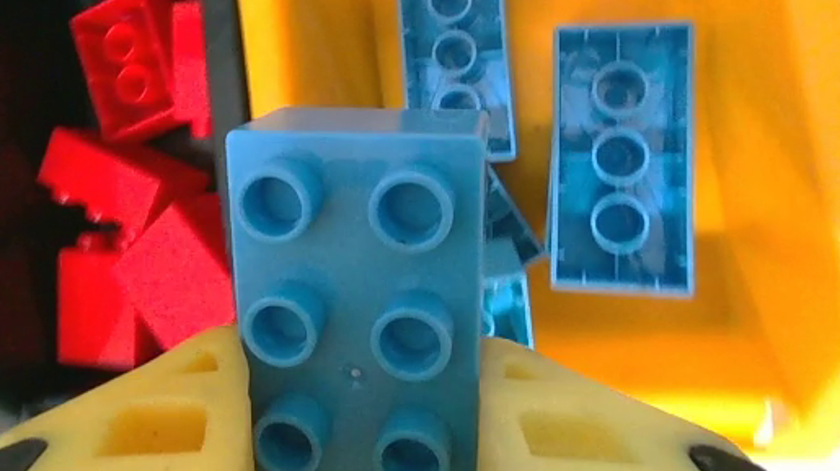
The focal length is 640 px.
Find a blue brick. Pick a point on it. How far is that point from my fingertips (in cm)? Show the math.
Where the fingertips would meet: pixel (368, 372), depth ≈ 9.4 cm
Blue brick: pixel (620, 155), depth ≈ 15.8 cm
Forward = object depth - fingertip depth = 15.8 - 9.4 = 6.4 cm
Right of the fingertips ≈ 6.3 cm
Down from the fingertips ≈ -3.1 cm
Straight-line distance = √(forward² + right² + down²) = √(6.4² + 6.3² + (-3.1)²) = 9.5 cm
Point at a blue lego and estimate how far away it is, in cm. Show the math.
Position in the image: (359, 201)
Edges: (241, 319), (481, 323)
Size in the image = √((481 - 241)² + (323 - 319)²) = 240 px
Actual size ≈ 2.9 cm
Depth = focal length · actual size / size in the image = 640 · 2.9 / 240 = 7.7 cm
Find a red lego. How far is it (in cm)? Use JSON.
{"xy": [121, 36], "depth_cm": 22.9}
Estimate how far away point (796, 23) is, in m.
0.118
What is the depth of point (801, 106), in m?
0.119
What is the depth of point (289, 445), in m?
0.081
